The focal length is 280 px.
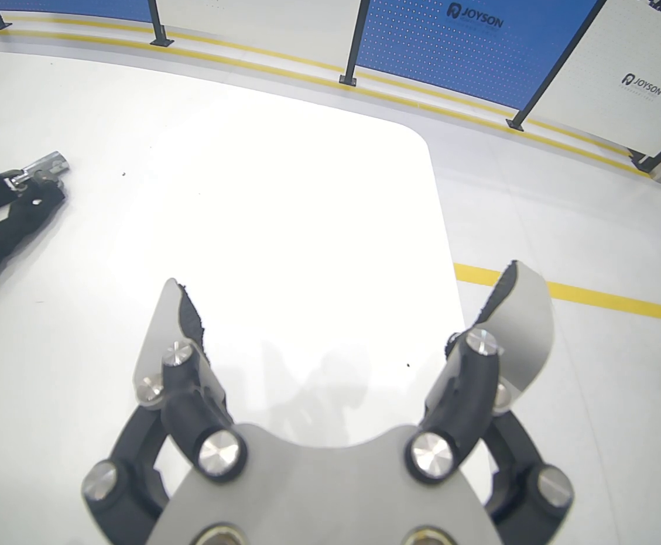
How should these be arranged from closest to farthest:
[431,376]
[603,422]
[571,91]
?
[431,376] < [603,422] < [571,91]

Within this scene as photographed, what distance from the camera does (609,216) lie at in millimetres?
1840

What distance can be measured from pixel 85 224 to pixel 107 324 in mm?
103

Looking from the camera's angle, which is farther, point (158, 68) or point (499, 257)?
point (158, 68)

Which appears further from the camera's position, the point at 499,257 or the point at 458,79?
the point at 458,79

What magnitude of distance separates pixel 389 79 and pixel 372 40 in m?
0.328

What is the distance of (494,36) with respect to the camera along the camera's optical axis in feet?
6.008

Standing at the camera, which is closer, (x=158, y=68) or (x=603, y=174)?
(x=158, y=68)

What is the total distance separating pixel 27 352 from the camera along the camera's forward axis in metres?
0.177

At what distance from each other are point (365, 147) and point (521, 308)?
1.144 feet

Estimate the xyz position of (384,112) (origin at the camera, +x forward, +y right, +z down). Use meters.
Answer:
(2.015, 0.393, -1.170)

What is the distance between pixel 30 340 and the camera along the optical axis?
181 mm

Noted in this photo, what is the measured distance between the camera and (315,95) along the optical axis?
197.4 centimetres

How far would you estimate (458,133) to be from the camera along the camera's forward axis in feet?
6.714

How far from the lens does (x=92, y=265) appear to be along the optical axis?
0.218 metres

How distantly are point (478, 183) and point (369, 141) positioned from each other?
1675mm

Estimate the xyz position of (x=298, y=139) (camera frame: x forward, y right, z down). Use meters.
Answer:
(0.359, -0.041, -0.172)

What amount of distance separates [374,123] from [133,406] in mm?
435

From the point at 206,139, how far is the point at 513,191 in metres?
2.010

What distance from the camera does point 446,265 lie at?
0.290 m

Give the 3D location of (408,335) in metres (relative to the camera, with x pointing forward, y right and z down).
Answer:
(0.241, 0.067, 0.054)

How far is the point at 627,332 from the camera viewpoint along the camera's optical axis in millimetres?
1328

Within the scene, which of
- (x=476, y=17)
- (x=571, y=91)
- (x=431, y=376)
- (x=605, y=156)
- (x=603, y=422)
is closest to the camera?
(x=431, y=376)
